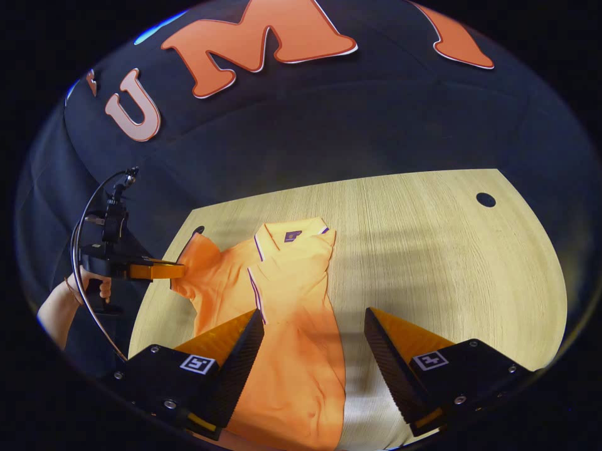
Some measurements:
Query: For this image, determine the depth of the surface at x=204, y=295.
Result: around 37.4 cm
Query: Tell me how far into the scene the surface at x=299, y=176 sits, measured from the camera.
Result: around 53.3 cm
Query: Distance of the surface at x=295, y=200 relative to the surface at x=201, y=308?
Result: around 38.3 cm
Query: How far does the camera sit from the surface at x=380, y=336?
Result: around 9.7 cm
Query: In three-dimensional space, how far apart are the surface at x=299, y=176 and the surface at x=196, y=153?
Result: around 30.6 cm
